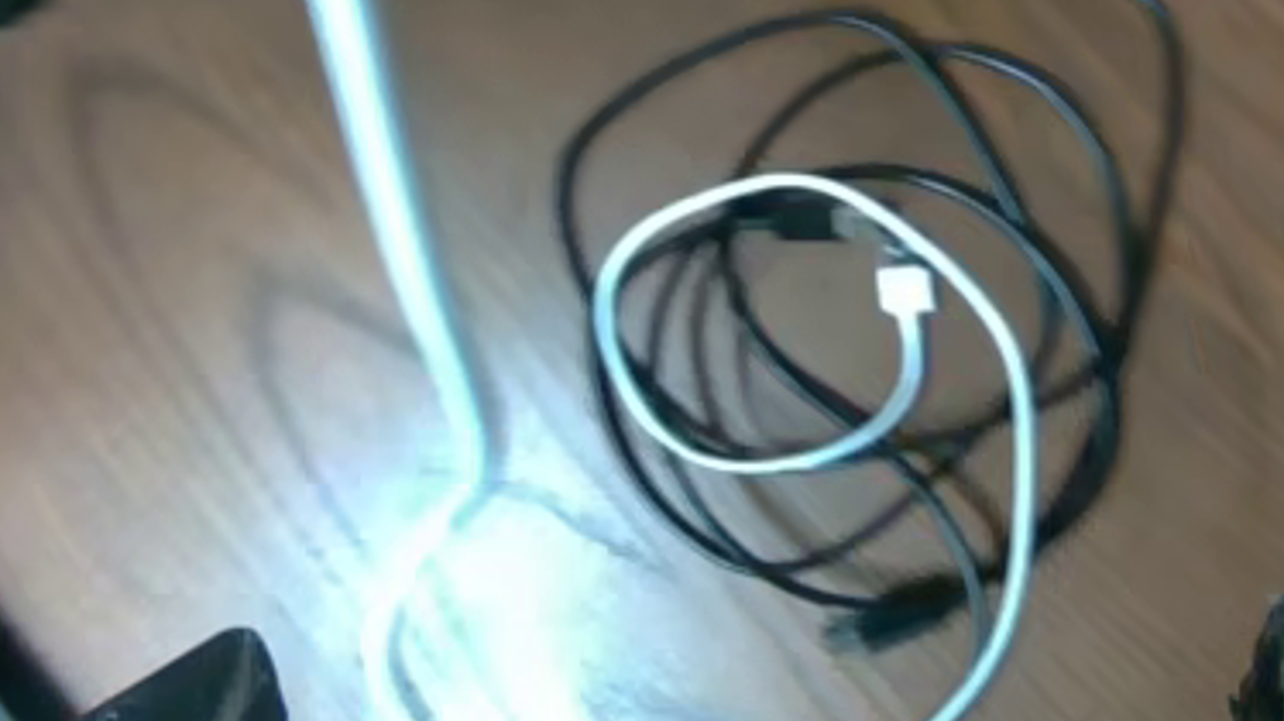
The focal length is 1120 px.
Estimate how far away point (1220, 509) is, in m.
0.336
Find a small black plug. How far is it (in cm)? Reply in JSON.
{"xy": [918, 605], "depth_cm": 34.8}
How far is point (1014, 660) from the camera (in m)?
0.346
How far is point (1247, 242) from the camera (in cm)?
33.8
